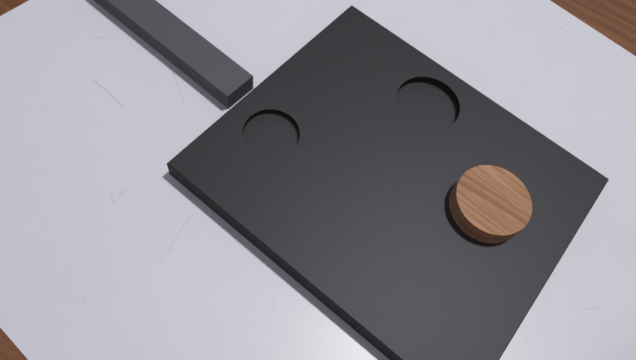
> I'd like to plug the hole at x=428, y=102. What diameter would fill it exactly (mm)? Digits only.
35
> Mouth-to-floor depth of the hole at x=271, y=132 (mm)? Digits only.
3
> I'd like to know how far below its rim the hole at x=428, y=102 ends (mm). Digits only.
5
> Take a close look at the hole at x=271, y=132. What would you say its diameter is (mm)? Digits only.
28
